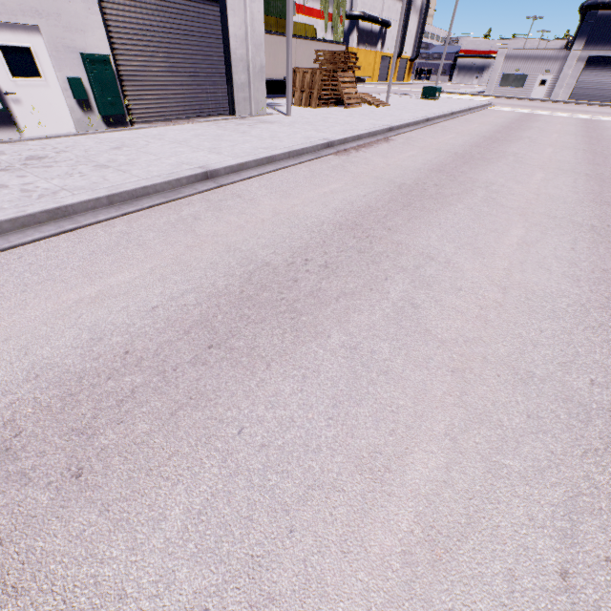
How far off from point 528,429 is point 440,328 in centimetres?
117

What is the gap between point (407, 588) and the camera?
5.24 ft

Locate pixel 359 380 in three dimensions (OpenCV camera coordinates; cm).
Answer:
(47, 65, 266)

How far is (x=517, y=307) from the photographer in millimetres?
3602

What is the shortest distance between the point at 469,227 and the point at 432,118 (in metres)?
15.4

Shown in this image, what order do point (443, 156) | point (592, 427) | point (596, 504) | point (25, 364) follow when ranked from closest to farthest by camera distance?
1. point (596, 504)
2. point (592, 427)
3. point (25, 364)
4. point (443, 156)

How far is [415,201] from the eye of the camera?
6.41 metres

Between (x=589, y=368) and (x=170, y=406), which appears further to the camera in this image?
(x=589, y=368)

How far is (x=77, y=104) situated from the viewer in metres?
9.38

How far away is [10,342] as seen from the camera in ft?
9.27

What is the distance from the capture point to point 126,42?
1001cm

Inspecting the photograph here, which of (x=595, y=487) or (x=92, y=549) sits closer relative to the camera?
(x=92, y=549)

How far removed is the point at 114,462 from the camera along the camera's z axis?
2029mm

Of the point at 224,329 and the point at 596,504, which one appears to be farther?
the point at 224,329

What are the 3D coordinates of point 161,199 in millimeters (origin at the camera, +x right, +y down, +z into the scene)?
(-2677, -1983, 5691)

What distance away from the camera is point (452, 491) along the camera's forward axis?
6.50 ft

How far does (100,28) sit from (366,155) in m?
8.80

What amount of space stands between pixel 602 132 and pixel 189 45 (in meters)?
21.6

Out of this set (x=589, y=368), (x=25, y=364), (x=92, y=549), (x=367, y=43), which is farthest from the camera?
(x=367, y=43)

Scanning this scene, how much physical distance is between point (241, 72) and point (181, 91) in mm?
3097

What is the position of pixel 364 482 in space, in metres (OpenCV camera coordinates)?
(0.38, 1.16, 2.00)

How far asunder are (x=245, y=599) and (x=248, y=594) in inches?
0.8

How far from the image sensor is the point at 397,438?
225 cm
